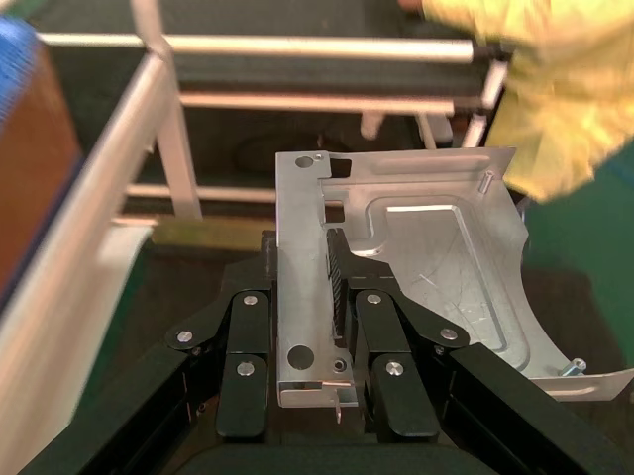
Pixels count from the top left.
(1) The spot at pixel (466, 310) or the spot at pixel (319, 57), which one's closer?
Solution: The spot at pixel (466, 310)
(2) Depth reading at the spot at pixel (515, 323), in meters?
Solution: 0.181 meters
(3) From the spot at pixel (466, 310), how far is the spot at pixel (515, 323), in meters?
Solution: 0.019 meters
